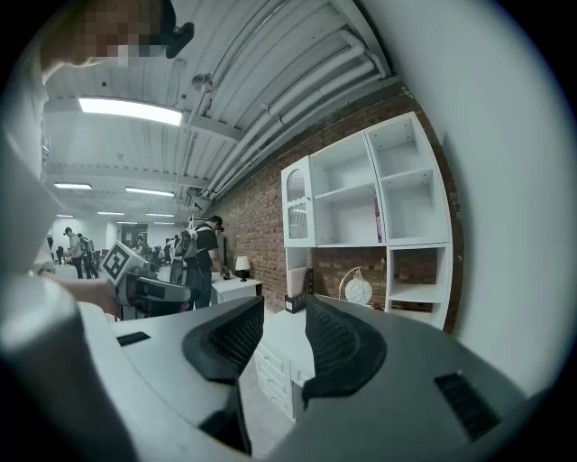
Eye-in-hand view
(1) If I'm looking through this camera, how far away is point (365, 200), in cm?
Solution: Somewhere near 85.6 cm.
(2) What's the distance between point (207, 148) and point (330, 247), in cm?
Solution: It comes to 252.1 cm.
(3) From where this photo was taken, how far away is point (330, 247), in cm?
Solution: Somewhere near 112.4 cm.
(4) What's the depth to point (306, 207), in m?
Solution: 0.909 m or so.
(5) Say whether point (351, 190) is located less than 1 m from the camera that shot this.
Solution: Yes.
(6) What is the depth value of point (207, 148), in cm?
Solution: That's 200.5 cm.
